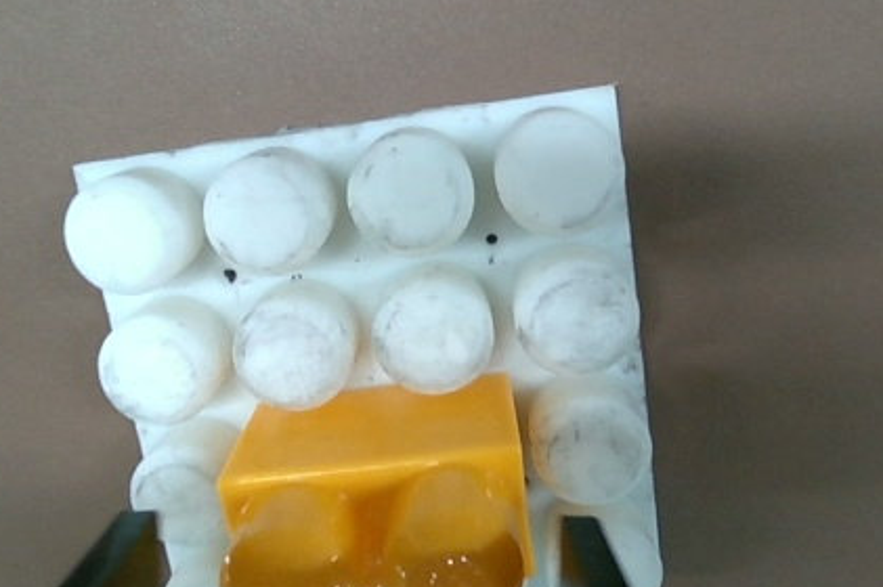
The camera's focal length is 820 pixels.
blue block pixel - blue block not found
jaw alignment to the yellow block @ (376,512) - right 0.4cm, up 0.9cm
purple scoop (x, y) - not visible
